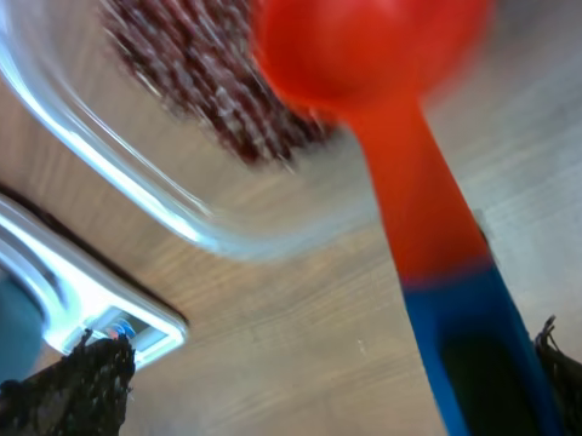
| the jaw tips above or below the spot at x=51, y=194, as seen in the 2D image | below |
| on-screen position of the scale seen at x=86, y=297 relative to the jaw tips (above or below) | above |
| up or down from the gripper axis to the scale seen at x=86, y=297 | down |
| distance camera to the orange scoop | 11.9 centimetres |
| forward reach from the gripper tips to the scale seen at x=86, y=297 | 16.8 centimetres |
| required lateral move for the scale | left |
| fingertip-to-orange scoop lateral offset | 0.8 centimetres to the right |
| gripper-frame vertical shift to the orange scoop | 6.6 centimetres up |
